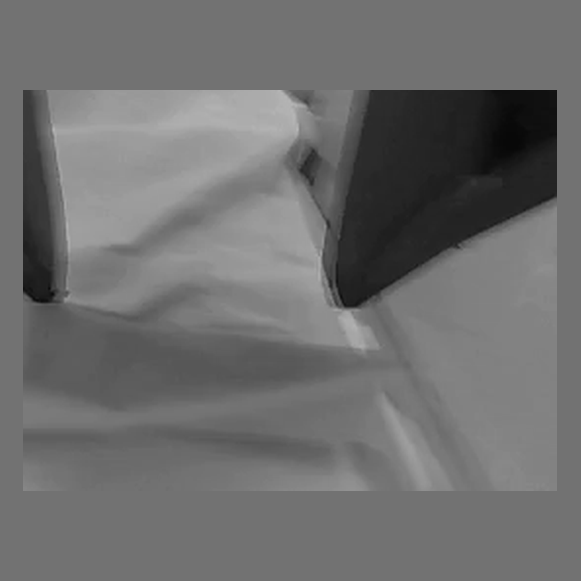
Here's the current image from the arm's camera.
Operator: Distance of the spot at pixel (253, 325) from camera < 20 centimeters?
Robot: Yes
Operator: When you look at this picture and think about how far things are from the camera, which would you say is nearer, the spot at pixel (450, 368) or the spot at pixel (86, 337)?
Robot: That's the spot at pixel (86, 337).
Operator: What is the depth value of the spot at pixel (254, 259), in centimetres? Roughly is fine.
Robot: It's roughly 20 centimeters from the lens.
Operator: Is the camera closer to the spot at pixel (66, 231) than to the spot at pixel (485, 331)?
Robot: Yes
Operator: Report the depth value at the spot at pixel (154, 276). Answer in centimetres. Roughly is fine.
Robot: Around 18 centimeters.
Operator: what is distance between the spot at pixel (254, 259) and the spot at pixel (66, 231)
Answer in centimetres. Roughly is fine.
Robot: My estimate is 5 centimeters.
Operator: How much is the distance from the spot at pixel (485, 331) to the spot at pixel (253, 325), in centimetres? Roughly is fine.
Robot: Estimated: 7 centimeters.
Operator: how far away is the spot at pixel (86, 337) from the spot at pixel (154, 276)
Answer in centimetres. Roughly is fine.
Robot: Estimated: 3 centimeters.
